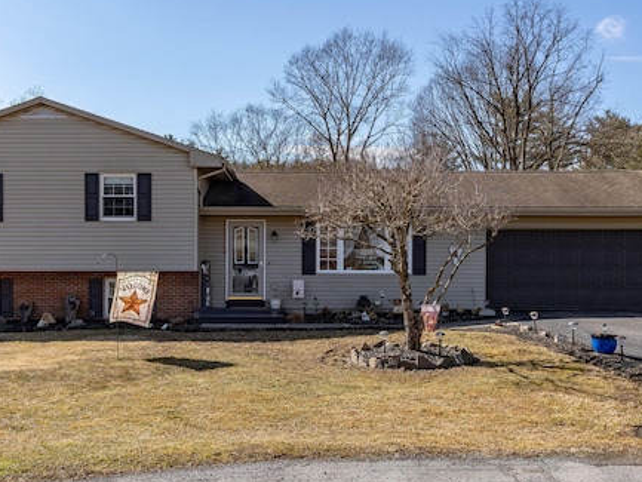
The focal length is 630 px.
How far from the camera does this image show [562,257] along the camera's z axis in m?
16.6

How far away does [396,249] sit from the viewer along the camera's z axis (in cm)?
1063

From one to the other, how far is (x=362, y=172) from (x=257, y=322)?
4.86 metres

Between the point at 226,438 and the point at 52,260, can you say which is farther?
the point at 52,260

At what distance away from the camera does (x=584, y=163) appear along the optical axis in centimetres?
3285

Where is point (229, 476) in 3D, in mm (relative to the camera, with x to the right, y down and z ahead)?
(-745, 1900, 5093)

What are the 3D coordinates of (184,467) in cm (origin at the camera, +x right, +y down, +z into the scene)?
(-115, 191, 528)

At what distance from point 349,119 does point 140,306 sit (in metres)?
24.4

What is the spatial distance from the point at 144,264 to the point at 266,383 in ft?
23.3

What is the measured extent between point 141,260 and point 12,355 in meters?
4.28

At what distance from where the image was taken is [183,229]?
14.8 meters

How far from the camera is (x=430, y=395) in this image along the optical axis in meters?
8.10

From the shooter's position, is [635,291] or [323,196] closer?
[323,196]

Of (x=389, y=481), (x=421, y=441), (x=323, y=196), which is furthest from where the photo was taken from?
(x=323, y=196)

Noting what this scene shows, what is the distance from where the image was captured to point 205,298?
15.7 metres

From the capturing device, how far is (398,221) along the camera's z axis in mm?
10029

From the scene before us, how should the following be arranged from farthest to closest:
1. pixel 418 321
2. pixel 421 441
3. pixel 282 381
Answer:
pixel 418 321 > pixel 282 381 > pixel 421 441

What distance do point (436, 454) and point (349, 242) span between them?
34.8 feet

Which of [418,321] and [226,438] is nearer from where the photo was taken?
[226,438]

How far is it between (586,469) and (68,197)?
41.9 ft

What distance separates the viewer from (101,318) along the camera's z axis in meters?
15.1

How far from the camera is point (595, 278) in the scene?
16.6 m

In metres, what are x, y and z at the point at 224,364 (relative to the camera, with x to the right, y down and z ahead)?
(-1.57, 1.99, 10.19)
